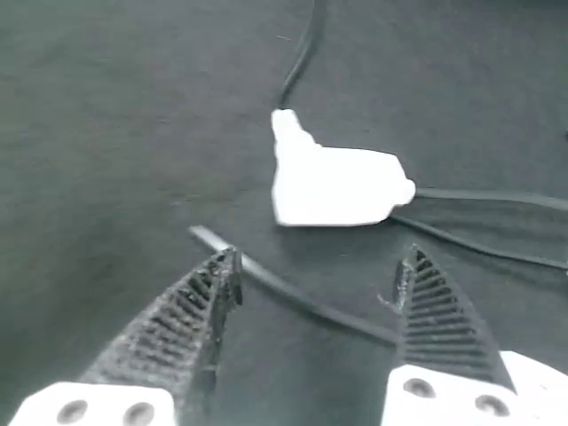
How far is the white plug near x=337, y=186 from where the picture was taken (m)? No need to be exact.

0.17 m

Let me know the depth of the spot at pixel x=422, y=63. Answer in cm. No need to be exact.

23 cm

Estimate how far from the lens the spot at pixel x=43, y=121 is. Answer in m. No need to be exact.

0.20 m

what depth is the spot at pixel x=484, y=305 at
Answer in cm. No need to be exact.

18 cm

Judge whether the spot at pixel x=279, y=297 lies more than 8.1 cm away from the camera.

yes

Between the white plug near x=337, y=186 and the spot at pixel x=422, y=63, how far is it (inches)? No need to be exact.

4 in

